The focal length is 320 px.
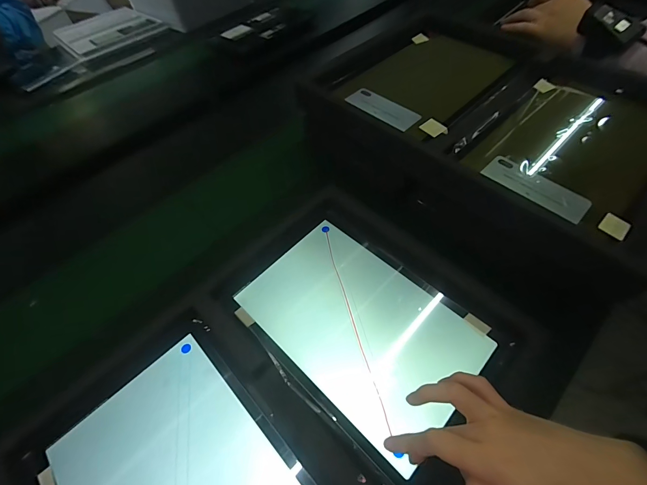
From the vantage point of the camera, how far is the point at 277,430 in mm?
276

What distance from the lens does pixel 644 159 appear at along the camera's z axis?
331mm

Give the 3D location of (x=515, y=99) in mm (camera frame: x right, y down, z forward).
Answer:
(242, -180, 399)

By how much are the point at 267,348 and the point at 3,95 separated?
89.8 cm

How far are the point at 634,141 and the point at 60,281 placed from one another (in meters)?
0.737

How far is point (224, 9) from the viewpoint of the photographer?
90.3 cm

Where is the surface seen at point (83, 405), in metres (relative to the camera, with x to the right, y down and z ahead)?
(-0.229, 0.156, 0.302)

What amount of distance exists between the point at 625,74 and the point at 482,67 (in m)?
0.167

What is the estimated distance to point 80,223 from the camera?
0.520 m

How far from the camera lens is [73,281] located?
0.428m

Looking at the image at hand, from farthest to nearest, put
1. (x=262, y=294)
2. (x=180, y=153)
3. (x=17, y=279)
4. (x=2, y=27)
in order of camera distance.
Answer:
(x=2, y=27), (x=180, y=153), (x=17, y=279), (x=262, y=294)

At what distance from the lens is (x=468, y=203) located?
1.103 ft

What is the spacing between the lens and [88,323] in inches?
14.69

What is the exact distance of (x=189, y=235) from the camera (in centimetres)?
42.9

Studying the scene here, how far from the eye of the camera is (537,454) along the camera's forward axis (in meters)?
0.197

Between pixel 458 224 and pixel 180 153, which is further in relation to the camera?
pixel 180 153

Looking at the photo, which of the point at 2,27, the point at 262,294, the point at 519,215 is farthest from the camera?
the point at 2,27

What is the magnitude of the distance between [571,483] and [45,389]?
0.445m

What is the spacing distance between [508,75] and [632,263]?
29.6 cm

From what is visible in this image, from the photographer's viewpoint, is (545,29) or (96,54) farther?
(96,54)

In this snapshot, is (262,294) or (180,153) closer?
(262,294)

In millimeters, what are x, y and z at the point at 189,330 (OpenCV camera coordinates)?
(-140, 93, 333)

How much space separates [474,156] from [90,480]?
1.540 ft
